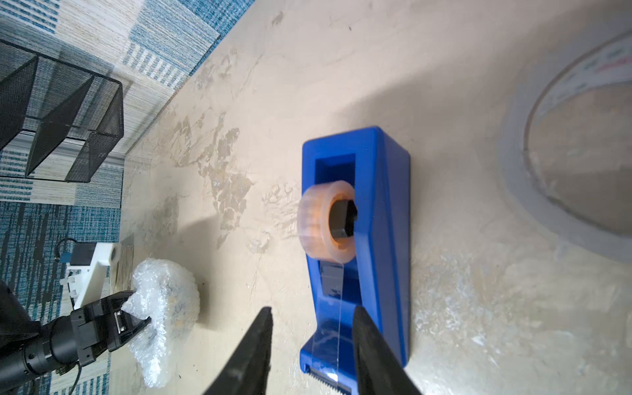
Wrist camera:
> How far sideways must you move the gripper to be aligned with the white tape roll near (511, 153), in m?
0.127 m right
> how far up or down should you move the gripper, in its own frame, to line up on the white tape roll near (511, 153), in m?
0.047 m up
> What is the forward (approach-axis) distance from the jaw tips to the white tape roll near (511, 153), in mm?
~77 mm
